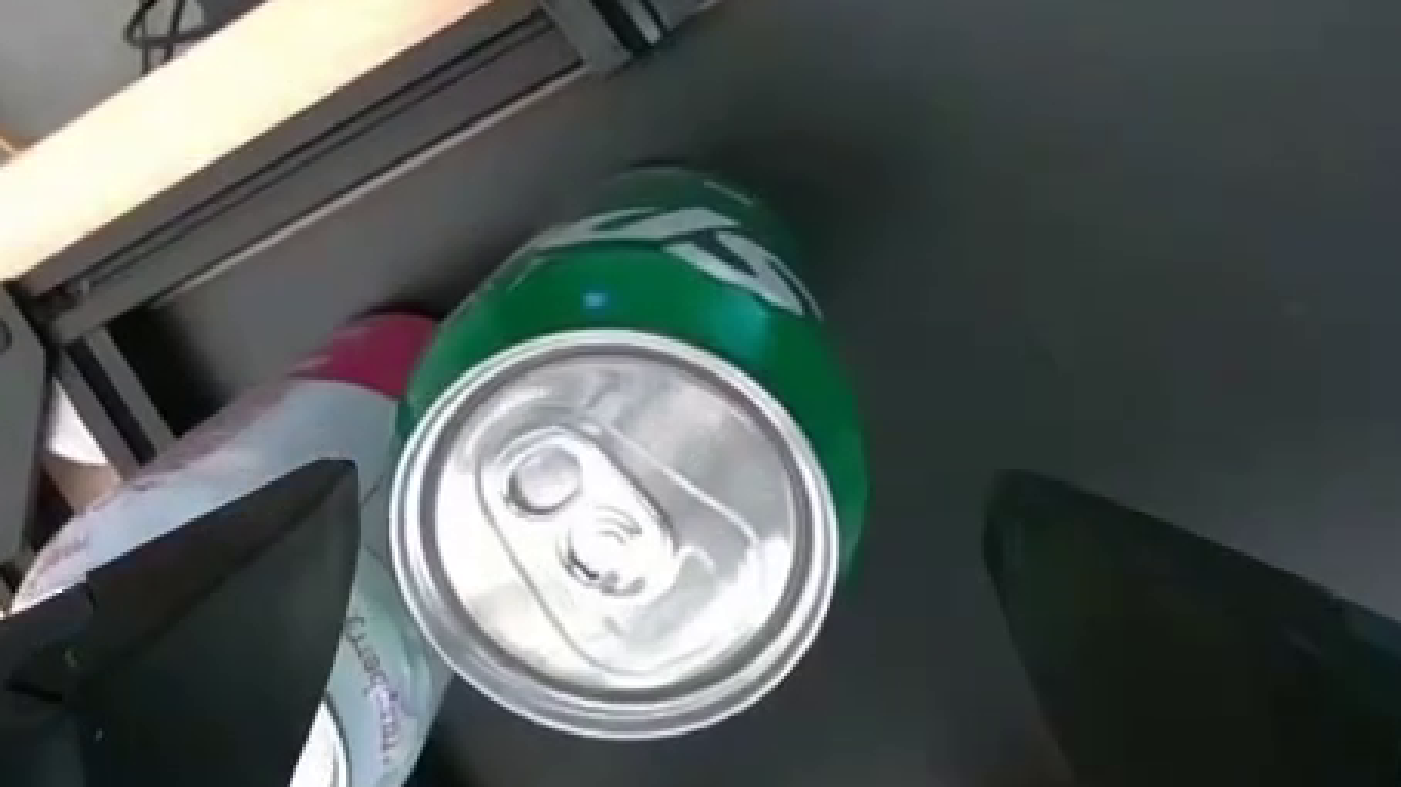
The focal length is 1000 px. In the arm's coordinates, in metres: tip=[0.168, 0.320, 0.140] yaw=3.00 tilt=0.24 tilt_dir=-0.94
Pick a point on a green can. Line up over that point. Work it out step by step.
Green can: pixel (618, 520)
Going straight down, the gripper lands at: (687, 494)
Gap right in the image ≈ -0.008 m
Gap up in the image ≈ -0.004 m
Image right, in the arm's axes = (cos(yaw), sin(yaw)) = (cos(3.00), sin(3.00)) = (-0.990, 0.141)
Image up, in the arm's axes = (-sin(yaw), cos(yaw)) = (-0.141, -0.990)
Move = gap right × image right + gap up × image up = -0.008 × (-0.990, 0.141) + (-0.004) × (-0.141, -0.990) = (0.008, 0.003) m
Target = tip + move = (0.168, 0.320) + (0.008, 0.003) = (0.176, 0.323) m
Length of the move = √(0.008² + 0.003²) = 0.009 m
Lined up before the move (within 0.02 m)? 0.009 < 0.02, so yes
